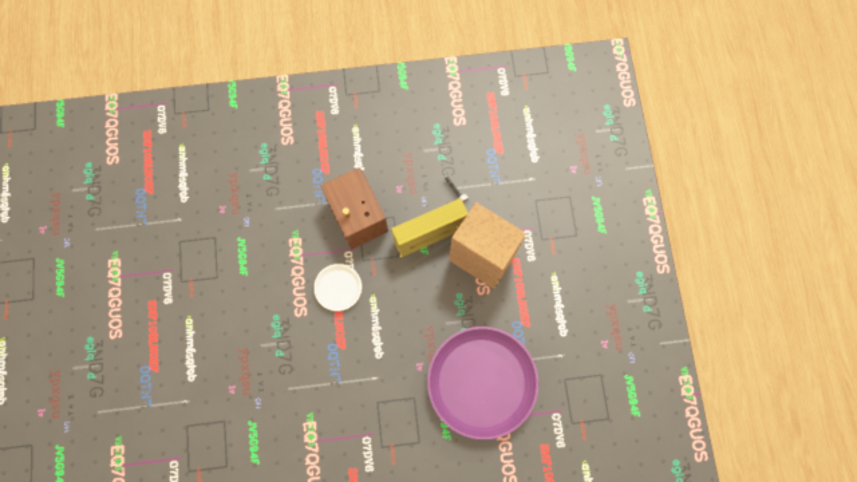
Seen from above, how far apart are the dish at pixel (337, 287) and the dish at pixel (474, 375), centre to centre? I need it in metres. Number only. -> 0.204
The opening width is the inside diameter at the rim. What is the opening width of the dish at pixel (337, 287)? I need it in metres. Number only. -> 0.052
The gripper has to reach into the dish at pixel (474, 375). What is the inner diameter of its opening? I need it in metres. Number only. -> 0.122
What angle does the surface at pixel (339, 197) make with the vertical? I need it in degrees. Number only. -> 90
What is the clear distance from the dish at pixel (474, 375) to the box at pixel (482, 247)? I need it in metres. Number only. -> 0.050
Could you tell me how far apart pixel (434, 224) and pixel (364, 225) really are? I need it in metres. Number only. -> 0.080
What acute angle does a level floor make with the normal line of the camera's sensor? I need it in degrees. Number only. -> 76
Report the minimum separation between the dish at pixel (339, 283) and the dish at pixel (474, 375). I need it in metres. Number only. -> 0.113
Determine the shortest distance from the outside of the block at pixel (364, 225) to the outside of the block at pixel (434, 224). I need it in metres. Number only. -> 0.015
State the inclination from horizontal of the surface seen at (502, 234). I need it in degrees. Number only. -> 0
